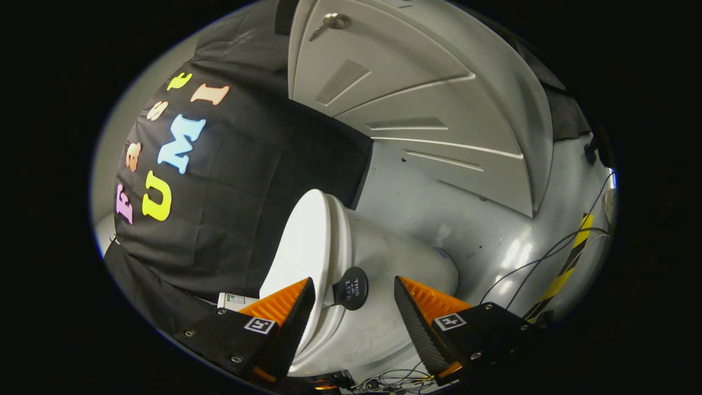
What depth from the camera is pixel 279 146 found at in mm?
901

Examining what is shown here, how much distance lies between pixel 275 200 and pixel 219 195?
340mm

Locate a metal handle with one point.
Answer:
[335, 21]

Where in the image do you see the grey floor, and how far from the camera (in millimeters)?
[493,219], 370 millimeters

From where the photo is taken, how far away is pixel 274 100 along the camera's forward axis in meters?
0.817

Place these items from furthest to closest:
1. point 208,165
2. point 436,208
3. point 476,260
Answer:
point 208,165 → point 436,208 → point 476,260

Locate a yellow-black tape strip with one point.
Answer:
[571, 263]

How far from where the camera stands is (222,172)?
2.530 ft

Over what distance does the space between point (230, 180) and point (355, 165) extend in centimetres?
77.5

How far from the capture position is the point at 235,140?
2.533 ft

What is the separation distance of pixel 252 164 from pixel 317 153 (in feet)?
1.276

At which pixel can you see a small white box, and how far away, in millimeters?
[236, 301], 383 millimeters

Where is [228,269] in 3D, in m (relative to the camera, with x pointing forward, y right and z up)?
(0.823, -0.782, -0.450)

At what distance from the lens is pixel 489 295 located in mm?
290

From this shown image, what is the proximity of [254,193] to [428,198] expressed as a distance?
0.860 meters

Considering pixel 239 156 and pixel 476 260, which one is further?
pixel 239 156

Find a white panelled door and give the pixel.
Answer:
(417, 93)

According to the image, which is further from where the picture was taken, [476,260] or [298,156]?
[298,156]

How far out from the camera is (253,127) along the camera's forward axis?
0.803 meters

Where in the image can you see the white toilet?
(384,263)

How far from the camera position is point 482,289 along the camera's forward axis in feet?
1.037

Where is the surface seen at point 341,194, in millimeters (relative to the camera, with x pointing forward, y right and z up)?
(1117, -96, 73)

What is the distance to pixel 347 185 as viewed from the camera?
1.126 m
